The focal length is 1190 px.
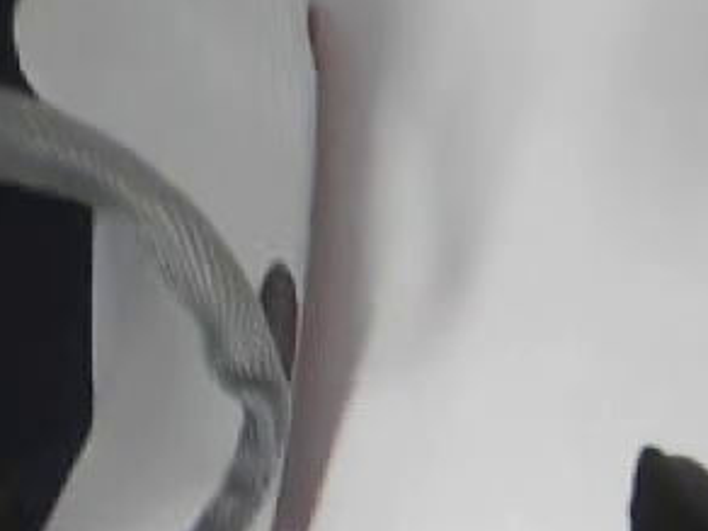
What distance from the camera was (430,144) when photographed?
13.81 inches

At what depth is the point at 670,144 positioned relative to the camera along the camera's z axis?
1.070 feet

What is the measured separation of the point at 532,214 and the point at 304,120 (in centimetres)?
7.0

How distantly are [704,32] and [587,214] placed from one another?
0.186 ft

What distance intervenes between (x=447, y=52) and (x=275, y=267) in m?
0.084

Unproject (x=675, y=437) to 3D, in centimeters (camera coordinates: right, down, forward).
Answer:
(8.8, 4.7, 32.7)

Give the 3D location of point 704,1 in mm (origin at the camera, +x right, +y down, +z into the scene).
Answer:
(93, -70, 322)

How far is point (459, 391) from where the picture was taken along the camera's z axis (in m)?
0.350

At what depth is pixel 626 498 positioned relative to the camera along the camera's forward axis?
33.2 cm

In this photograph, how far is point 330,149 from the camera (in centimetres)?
36.3

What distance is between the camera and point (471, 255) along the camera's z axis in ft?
1.139

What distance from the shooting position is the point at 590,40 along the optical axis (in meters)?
0.333

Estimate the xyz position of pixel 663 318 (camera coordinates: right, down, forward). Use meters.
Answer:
(0.085, 0.015, 0.328)

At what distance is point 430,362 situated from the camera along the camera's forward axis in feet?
1.157

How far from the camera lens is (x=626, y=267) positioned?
0.331 meters

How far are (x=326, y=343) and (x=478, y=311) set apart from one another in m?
0.050

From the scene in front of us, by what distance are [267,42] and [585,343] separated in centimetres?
12.1

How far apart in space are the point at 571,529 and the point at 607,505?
0.013 m
